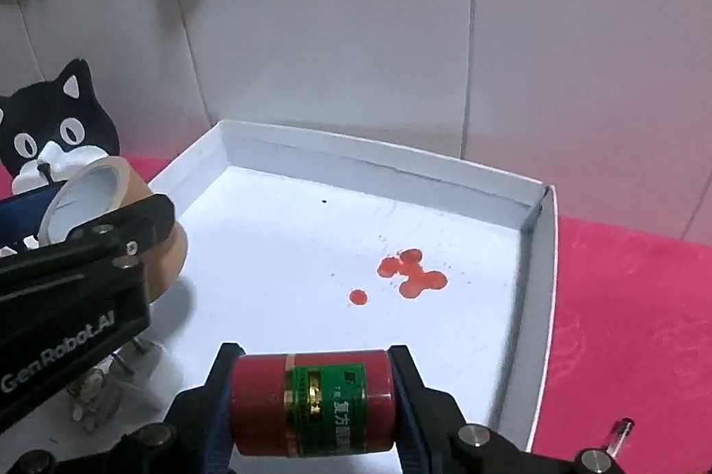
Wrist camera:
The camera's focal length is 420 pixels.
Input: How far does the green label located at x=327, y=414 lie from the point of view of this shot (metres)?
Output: 0.093 metres
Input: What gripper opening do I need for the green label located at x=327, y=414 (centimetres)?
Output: 1.9 centimetres
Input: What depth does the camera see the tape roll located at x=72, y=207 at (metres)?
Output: 0.163 metres
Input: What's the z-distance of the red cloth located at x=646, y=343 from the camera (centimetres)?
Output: 18.4 centimetres
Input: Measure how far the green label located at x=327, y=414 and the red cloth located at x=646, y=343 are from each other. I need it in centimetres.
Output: 21.3 centimetres
